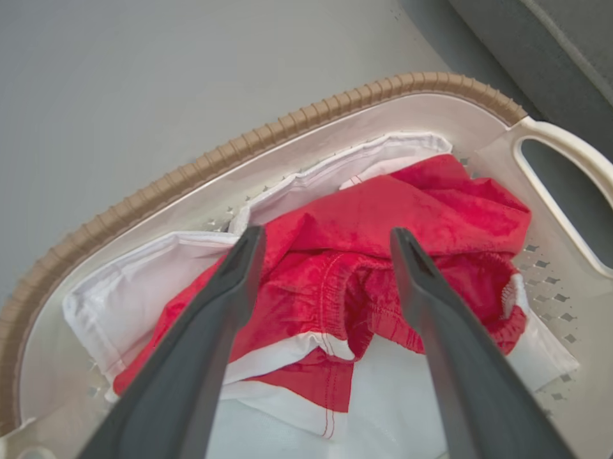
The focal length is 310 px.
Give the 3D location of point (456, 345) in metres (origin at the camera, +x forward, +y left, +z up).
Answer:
(0.064, -0.031, -0.024)

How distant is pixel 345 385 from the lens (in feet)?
0.70

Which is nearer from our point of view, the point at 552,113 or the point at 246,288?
the point at 246,288

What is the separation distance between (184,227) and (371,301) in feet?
0.39

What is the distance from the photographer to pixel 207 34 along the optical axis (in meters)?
0.34

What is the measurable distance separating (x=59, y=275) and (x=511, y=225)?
23.6 cm

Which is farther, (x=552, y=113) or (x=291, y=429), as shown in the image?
(x=552, y=113)

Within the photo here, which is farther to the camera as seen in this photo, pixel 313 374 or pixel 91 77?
pixel 91 77

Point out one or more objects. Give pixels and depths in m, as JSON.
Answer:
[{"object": "white liner", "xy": [121, 300], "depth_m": 0.160}, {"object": "crumpled red garment", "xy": [394, 216], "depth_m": 0.191}]

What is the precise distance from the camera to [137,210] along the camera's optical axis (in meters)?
0.14

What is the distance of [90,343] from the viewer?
0.15 meters

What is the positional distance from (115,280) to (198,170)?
67 millimetres

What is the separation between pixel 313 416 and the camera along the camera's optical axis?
213mm

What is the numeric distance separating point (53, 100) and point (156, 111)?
100 mm

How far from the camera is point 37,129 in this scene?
29.4 centimetres

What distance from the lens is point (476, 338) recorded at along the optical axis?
6.2 cm

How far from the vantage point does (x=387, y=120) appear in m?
0.19

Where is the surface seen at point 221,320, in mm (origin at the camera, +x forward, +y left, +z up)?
(71, 19, -20)
